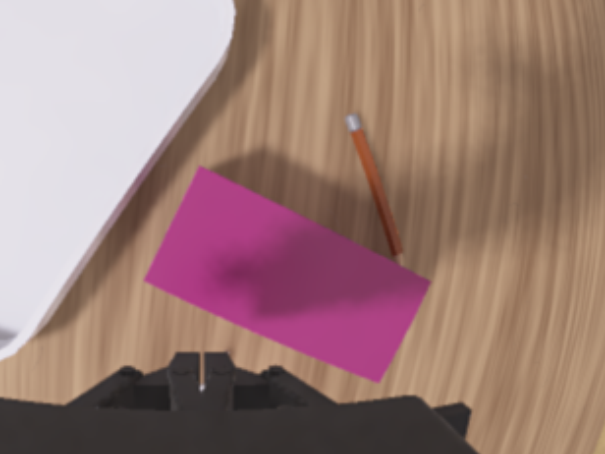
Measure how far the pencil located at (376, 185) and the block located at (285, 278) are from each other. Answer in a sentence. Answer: Measured point to point, the pencil located at (376, 185) and the block located at (285, 278) are 3.0 inches apart.
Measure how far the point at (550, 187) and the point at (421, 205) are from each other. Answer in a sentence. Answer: Measured point to point, the point at (550, 187) and the point at (421, 205) are 4.2 inches apart.
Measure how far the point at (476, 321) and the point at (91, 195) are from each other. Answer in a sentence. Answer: Measured point to point, the point at (476, 321) and the point at (91, 195) are 9.2 inches apart.
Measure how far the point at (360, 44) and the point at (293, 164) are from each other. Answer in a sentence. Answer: Measured point to point, the point at (360, 44) and the point at (293, 164) are 3.1 inches apart.
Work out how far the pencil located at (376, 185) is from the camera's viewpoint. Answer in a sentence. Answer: In this image, the depth of the pencil located at (376, 185) is roughly 9.0 inches.
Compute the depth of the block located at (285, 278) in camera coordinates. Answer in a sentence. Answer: The distance between the camera and the block located at (285, 278) comes out to 7.1 inches.
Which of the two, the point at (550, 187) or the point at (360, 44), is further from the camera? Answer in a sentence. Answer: Of the pair the point at (550, 187) and the point at (360, 44), the one farther out is the point at (550, 187).
